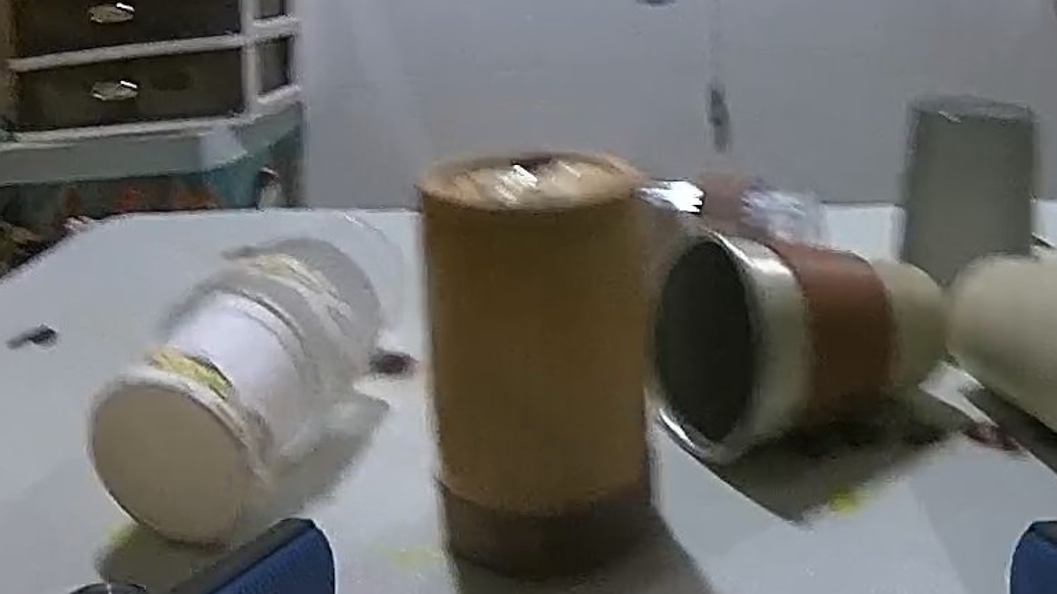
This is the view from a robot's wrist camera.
Prompt: To reach the grey cup at column 968, row 182, does the white-lidded jar need to go left or right, judging by the image?
Response: right

Prompt: Based on the photo, is the tan cylinder too wide to grip with fingers that open to 10 cm? Answer yes or no.
Response: No

Prompt: With respect to the camera, is the tan cylinder moved farther or closer when it's brought to the grey cup at column 968, row 182?
Response: farther

Prompt: Pretend the robot grabs the grey cup at column 968, row 182 and brings it to the brown-banded cup at column 786, row 340. Does the gripper carry it left or right in the frame?
Response: left

Prompt: Moving the tan cylinder horizontally to reach the white-lidded jar: right or left?
Response: left

Prompt: To be placed on the white-lidded jar, does the grey cup at column 968, row 182 have to go down or up in the frame?
Response: down

